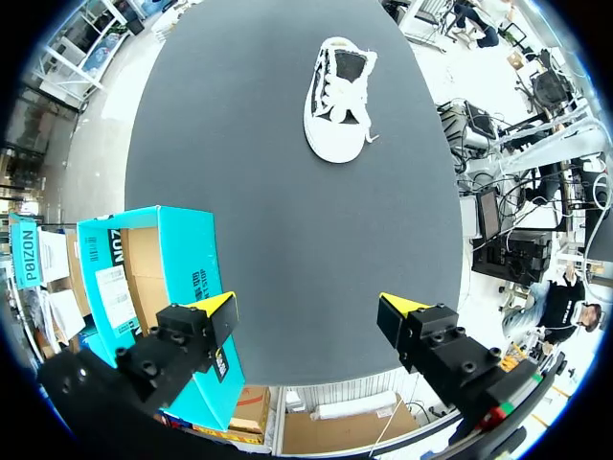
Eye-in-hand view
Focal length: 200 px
### What's farther from the viewpoint: point <364, 311> or point <161, 220>? Tell me briefly.
It would be point <364, 311>.

### Looking at this photo, is point <430, 209> farther from the camera than point <177, 236>? True or false?
true

### How far does point <223, 250> lie from the point of view of this shot? Tell me briefly.
It's roughly 12.2 inches from the lens.

